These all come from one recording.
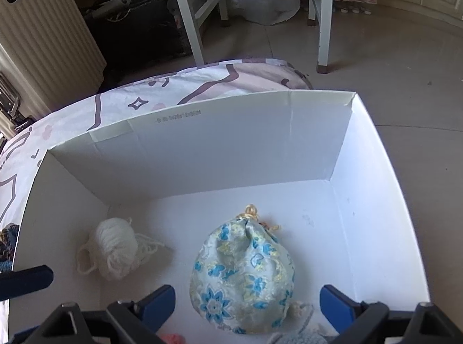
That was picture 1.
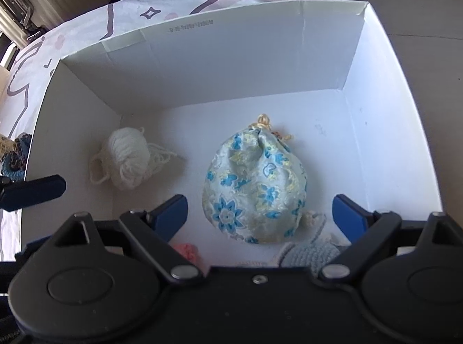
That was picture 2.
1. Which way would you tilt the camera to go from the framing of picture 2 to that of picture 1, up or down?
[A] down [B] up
[B]
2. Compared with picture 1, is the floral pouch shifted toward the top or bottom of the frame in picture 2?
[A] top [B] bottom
[A]
